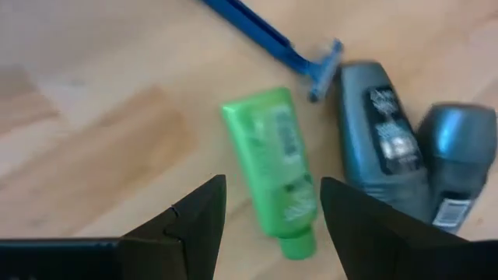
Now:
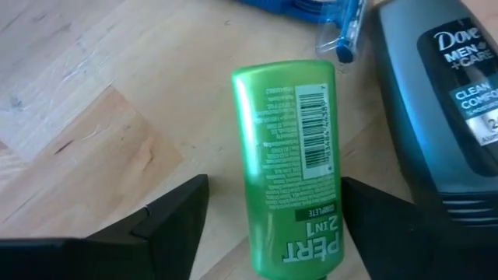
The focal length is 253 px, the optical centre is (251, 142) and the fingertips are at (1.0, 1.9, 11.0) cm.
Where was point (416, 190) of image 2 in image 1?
[350, 179]
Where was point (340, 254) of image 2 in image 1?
[316, 209]
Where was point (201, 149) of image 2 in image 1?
[214, 139]
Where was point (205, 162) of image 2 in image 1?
[216, 148]
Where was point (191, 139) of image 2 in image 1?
[207, 130]
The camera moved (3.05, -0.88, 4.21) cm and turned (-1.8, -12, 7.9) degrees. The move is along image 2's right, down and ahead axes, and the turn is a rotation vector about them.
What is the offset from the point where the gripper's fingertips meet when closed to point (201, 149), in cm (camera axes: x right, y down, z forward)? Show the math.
Same point in image 1: (214, 139)
Lens distortion: small
Corrected for the turn = (214, 139) rotated by (1.8, 12, -7.9) degrees = (266, 133)
Shift in x = 266 − 201 = 65 px
Pixels from centre = 266 − 251 = 15 px
Depth = (focal length × move right − pixels from centre × move ahead) / shift = (253 × 3.05 − 15 × 4.21) / 65 = (771.65 − 63.15) / 65 = 708.5 / 65 = 10.9 cm
Right of the camera = (x − centre x) × depth / focal length = (201 − 251) × 10.9 / 253 = -2.2 cm
Down from the camera = (y − centre y) × depth / focal length = (149 − 142) × 10.9 / 253 = 0.3 cm
From the fingertips = (right, down, depth) − fingertips = (-2.2, 0.3, 10.9) − (1.0, 1.9, 11.0) = (-3.2, -1.6, -0.1) cm
Is that point where the fingertips would close? maybe
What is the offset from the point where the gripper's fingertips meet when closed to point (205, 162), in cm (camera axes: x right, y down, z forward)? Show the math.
Same point in image 1: (216, 148)
Lens distortion: small
Corrected for the turn = (216, 148) rotated by (1.8, 12, -7.9) degrees = (270, 141)
Shift in x = 270 − 205 = 65 px
Pixels from centre = 270 − 251 = 19 px
Depth = (focal length × move right − pixels from centre × move ahead) / shift = (253 × 3.05 − 19 × 4.21) / 65 = (771.65 − 79.99) / 65 = 691.66 / 65 = 10.6 cm
Right of the camera = (x − centre x) × depth / focal length = (205 − 251) × 10.6 / 253 = -1.9 cm
Down from the camera = (y − centre y) × depth / focal length = (162 − 142) × 10.6 / 253 = 0.8 cm
From the fingertips = (right, down, depth) − fingertips = (-1.9, 0.8, 10.6) − (1.0, 1.9, 11.0) = (-2.9, -1.1, -0.4) cm
Is that point where the fingertips would close? maybe
